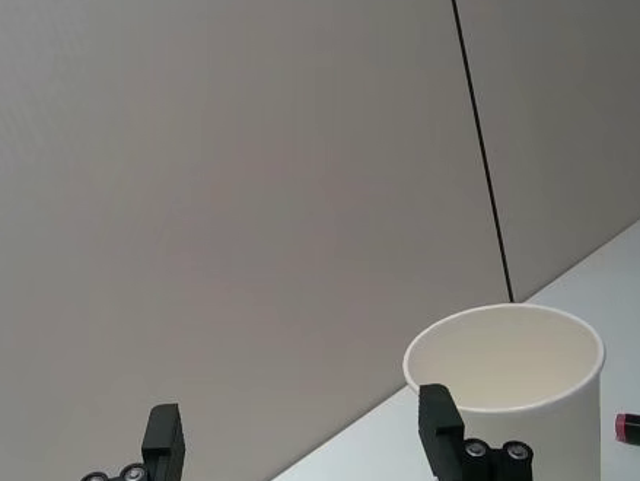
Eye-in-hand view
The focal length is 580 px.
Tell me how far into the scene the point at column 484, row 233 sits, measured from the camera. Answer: The camera sees the point at column 484, row 233 at a depth of 49.4 cm.
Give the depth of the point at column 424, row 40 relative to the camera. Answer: The distance between the lens and the point at column 424, row 40 is 42.8 cm.
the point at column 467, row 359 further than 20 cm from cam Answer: Yes.
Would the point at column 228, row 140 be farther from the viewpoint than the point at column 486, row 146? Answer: No.
